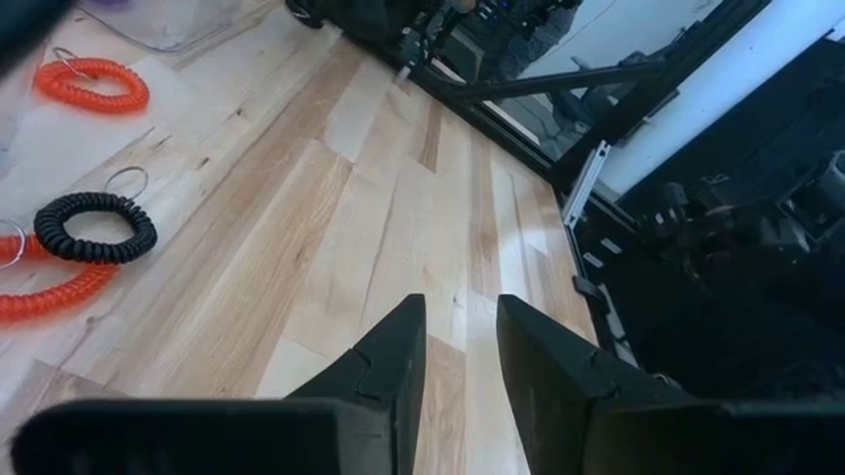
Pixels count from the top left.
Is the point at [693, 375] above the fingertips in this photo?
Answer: no
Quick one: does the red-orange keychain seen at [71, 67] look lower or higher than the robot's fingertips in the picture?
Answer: higher
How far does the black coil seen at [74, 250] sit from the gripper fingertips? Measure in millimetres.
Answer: approx. 181 millimetres
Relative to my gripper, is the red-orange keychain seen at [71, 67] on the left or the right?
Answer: left
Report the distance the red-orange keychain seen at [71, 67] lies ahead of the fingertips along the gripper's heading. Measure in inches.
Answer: approx. 7.3 inches
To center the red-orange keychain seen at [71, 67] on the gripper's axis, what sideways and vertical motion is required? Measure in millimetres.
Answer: 230 millimetres left, 67 millimetres up
